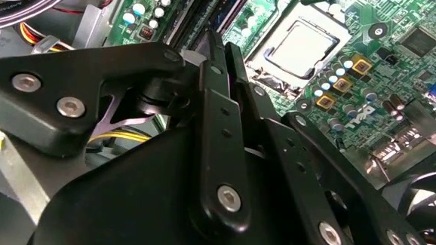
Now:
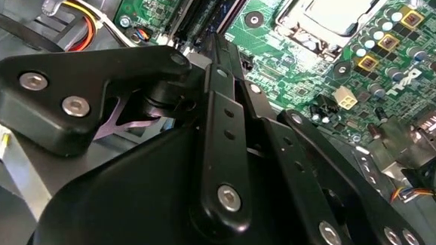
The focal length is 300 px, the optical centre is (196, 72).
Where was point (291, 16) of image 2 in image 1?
[255, 61]
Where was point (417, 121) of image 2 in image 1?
[373, 151]
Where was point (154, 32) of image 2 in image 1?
hidden
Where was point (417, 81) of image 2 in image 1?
[371, 117]
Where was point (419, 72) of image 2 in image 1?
[373, 109]
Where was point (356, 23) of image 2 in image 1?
[313, 68]
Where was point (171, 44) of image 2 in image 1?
hidden
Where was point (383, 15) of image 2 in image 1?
[338, 61]
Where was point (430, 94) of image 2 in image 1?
[383, 128]
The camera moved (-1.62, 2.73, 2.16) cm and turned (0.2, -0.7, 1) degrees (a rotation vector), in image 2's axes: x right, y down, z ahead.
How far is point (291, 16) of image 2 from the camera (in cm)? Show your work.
Same point in image 1: (255, 61)
Lens distortion: small
Without the rotation = (255, 61) rotated by (-0.2, 0.7, -1) degrees = (259, 61)
Shift in y = 61 - 16 = 45 px
Pixels from centre = 61 - 72 = -11 px
Depth = (focal length × move down - pixels from centre × move ahead) / shift = (300 × 2.73 - (-11) × 2.16) / 45 = (819 - (-23.76)) / 45 = 842.76 / 45 = 18.7 cm
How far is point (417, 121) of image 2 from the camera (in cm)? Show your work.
Same point in image 1: (373, 151)
Lens distortion: small
Without the rotation = (373, 151) rotated by (-0.2, 0.7, -1) degrees = (380, 150)
Shift in x = 380 - 417 = -37 px
Pixels from centre = 380 - 196 = 184 px
Depth = (focal length × move right - pixels from centre × move ahead) / shift = (300 × (-1.62) - 184 × 2.16) / (-37) = (-486 - 397.44) / (-37) = -883.44 / (-37) = 23.9 cm
